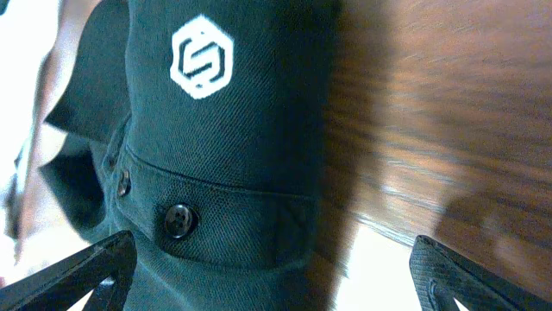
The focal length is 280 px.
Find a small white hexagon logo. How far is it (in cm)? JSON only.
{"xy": [202, 65], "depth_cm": 10.1}
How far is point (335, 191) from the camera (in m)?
0.129
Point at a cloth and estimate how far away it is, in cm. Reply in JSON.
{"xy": [186, 111], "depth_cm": 10.4}
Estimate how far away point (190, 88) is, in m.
0.104
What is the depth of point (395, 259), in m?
0.112
